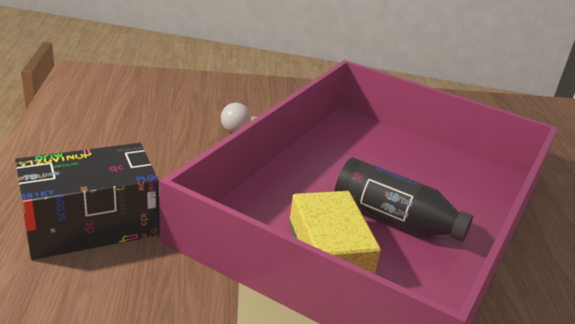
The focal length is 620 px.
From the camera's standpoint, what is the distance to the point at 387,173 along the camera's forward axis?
681 mm

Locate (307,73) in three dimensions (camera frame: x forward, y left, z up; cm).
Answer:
(296.5, -9.6, 41.9)

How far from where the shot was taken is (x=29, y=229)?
57.3 cm

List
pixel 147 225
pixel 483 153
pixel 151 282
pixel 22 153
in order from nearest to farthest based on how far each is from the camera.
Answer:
pixel 151 282 → pixel 147 225 → pixel 22 153 → pixel 483 153

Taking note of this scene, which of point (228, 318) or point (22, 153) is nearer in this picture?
point (228, 318)

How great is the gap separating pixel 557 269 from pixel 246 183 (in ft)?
1.159

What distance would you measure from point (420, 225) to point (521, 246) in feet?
0.417

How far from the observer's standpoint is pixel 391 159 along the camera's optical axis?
2.667ft

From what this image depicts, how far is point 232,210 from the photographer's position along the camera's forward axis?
565mm

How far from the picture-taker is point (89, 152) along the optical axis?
0.633m

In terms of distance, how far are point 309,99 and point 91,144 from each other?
0.926 ft

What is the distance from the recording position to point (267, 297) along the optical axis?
58.2 centimetres

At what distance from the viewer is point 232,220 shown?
22.18 inches

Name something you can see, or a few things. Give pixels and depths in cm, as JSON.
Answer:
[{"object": "bottle", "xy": [402, 200], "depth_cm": 65.9}, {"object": "ball", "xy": [235, 117], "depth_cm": 80.9}, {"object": "sponge", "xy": [335, 227], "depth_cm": 61.4}, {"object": "box", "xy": [88, 198], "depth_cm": 58.2}]

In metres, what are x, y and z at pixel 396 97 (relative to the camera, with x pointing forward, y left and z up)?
(0.870, -0.152, 0.090)

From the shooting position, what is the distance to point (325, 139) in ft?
2.758

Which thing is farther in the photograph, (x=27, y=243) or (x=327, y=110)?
(x=327, y=110)

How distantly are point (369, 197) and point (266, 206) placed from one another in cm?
11.6
